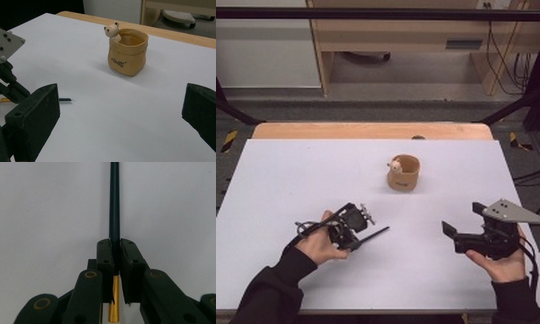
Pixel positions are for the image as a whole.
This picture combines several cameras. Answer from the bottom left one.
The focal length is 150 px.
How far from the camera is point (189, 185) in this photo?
11.5cm

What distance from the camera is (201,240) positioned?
117 millimetres

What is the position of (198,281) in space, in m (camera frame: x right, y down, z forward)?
(0.071, 0.030, 0.119)

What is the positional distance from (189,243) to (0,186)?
0.157 m

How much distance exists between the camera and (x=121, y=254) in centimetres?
9.1

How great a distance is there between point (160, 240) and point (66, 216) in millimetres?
76

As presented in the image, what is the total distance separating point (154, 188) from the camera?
11.5 cm

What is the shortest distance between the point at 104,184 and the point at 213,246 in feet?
0.319

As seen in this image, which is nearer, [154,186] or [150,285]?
[150,285]

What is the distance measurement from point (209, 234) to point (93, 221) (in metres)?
0.091

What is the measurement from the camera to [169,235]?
4.59 inches

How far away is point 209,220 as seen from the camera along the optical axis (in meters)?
0.116

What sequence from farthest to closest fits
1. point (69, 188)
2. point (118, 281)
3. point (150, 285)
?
1. point (69, 188)
2. point (118, 281)
3. point (150, 285)

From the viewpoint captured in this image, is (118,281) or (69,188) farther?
(69,188)

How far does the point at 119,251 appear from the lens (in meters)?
0.094

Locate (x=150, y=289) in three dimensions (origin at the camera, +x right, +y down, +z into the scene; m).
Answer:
(0.018, 0.019, 0.061)

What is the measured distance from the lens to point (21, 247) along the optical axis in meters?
0.115
